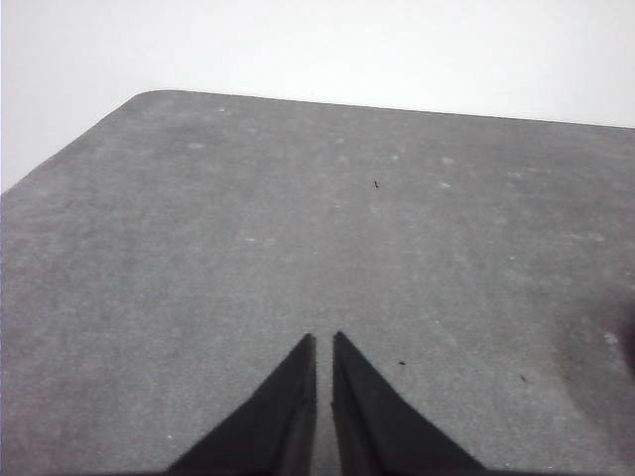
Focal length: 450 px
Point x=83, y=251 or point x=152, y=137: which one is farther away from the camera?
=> point x=152, y=137
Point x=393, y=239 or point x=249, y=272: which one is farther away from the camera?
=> point x=393, y=239
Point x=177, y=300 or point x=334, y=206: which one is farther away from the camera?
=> point x=334, y=206
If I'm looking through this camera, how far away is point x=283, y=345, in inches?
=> approx. 11.0 inches
